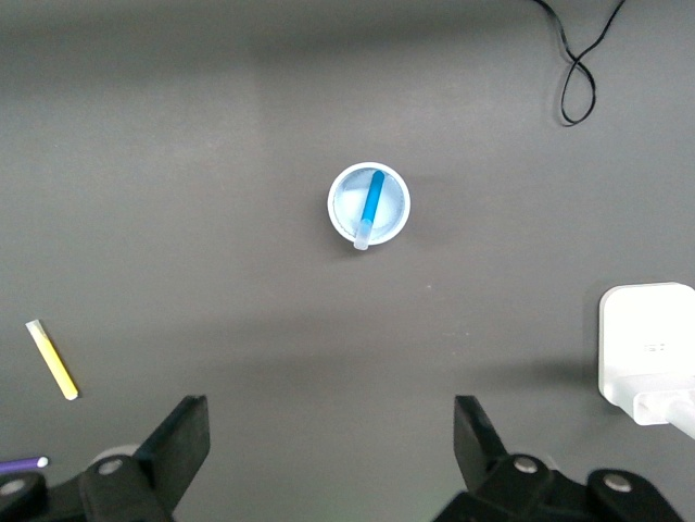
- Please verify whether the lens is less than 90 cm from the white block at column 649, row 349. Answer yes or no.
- Yes.
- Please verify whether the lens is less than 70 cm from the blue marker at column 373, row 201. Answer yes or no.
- Yes.
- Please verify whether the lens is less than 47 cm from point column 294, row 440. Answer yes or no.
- No.
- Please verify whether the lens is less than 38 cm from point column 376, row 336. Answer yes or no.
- No.
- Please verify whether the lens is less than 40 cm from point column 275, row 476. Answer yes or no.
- No.
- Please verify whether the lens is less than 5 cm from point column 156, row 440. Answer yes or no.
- No.
